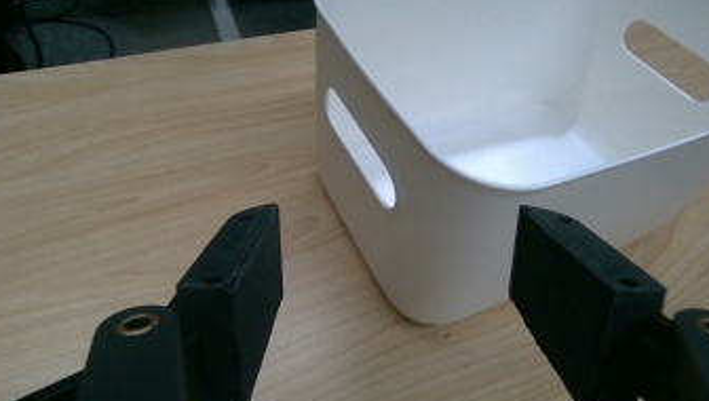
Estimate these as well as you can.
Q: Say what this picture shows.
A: A white plastic container with handle cut-outs sits on a wooden surface, with two black gripper fingers in the foreground.
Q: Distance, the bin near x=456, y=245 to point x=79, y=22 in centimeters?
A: 168.2
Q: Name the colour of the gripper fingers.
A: The gripper fingers are black.
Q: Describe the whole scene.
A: An open, round-cornered container stands on a light wood-grain surface, and its visible interior looks empty. Two gripper fingers reach in from the bottom of the view. A dark area with some cables can be seen beyond the surface at the top left.
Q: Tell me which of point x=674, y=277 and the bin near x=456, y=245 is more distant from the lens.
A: point x=674, y=277
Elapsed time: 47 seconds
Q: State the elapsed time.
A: 47 seconds
